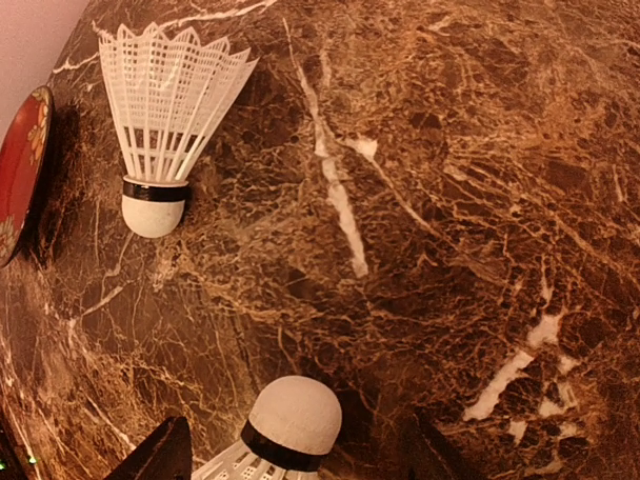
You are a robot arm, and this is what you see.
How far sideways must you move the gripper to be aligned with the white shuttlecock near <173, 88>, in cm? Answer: left 4.1
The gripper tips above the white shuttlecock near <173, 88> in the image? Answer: no
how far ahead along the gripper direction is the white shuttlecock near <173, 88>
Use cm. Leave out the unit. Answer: 6.0
